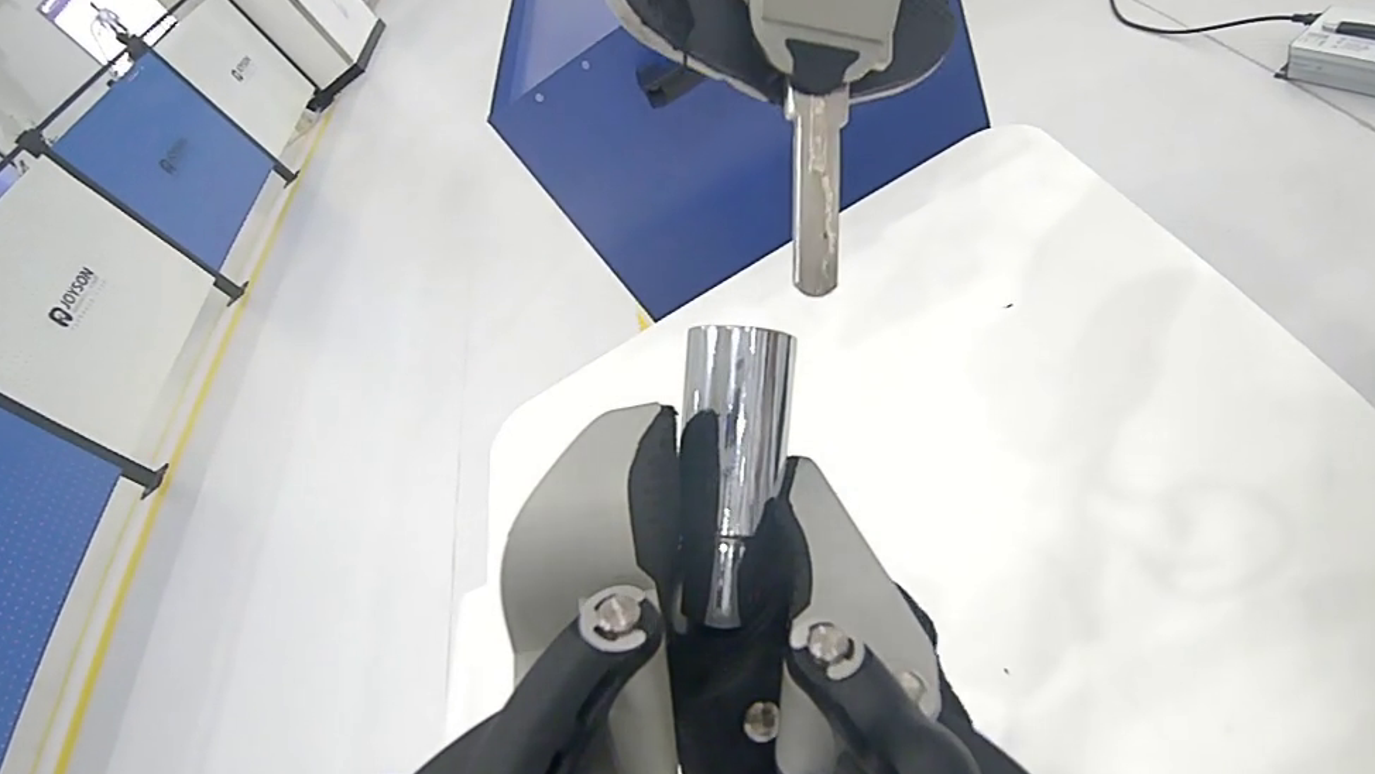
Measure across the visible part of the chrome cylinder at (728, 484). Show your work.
Real size ≈ 5.1 cm
Opposite edges: (717, 626), (742, 327)
Apparent size = √((742 - 717)² + (626 - 327)²) = 300 px
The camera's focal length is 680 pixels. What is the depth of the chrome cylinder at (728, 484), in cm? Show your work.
Distance from the camera = focal length · real size / apparent size = 680 · 5.1 / 300 = 11.6 cm
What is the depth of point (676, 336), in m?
0.654
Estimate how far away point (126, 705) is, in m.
2.064
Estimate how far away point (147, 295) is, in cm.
327.4
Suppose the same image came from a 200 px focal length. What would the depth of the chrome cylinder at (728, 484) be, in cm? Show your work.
Distance from the camera = focal length · real size / apparent size = 200 · 5.1 / 300 = 3.4 cm
